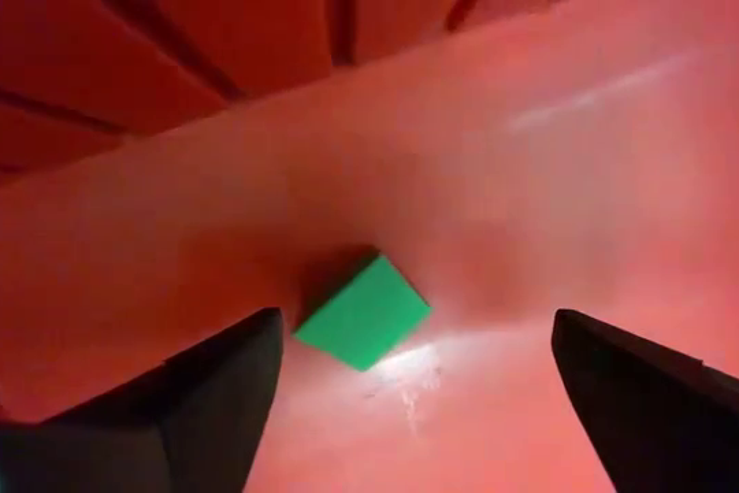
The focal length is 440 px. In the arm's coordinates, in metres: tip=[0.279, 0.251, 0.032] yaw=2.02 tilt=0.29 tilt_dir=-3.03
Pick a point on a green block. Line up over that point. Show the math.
Green block: at (377, 310)
Going straight down, the gripper lands at: (406, 309)
Error right in the picture: about -0.009 m
Error up in the picture: about 0.000 m
Picture right, in the arm's axes = (cos(yaw), sin(yaw)) = (cos(2.02), sin(2.02)) = (-0.434, 0.901)
Picture up, in the arm's axes = (-sin(yaw), cos(yaw)) = (-0.901, -0.434)
Move = error right * picture right + error up * picture up = -0.009 * (-0.434, 0.901) + 0.000 * (-0.901, -0.434) = (0.004, -0.008) m
Goal = tip + move = (0.279, 0.251) + (0.004, -0.008) = (0.283, 0.243) m
Distance to move = sqrt(0.004^2 + (-0.008)^2) = 0.009 m
Already lined up (within 0.02 m)? 0.009 < 0.02, so yes
